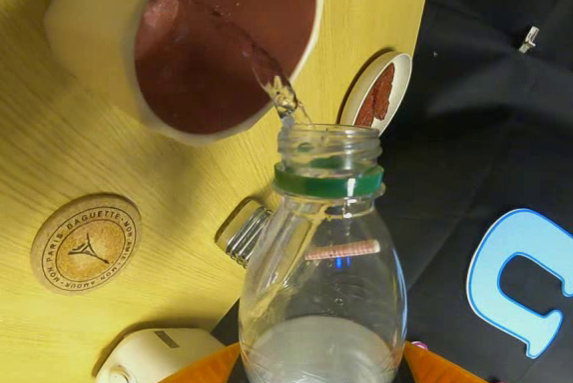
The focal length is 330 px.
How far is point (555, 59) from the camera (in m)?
0.656
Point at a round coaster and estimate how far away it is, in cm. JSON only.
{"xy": [88, 234], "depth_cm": 19.2}
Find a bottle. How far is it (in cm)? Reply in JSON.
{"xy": [322, 297], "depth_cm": 9.3}
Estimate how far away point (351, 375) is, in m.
0.094
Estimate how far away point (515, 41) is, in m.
0.689
